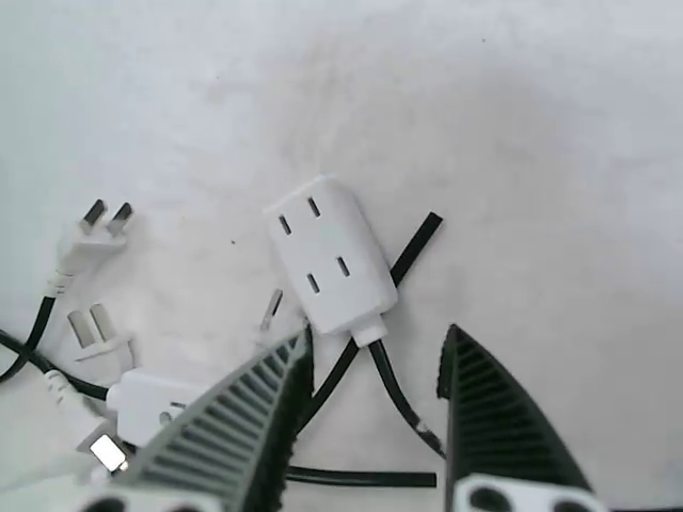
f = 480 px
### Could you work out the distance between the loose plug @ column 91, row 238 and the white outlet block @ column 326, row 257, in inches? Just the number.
3.7

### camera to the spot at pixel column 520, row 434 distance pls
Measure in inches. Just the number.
3.7

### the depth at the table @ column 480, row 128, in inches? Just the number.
6.0

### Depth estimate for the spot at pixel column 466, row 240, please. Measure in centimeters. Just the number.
15.7

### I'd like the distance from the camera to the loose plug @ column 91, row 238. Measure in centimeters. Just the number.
18.7

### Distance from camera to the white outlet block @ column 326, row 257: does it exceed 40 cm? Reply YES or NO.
NO

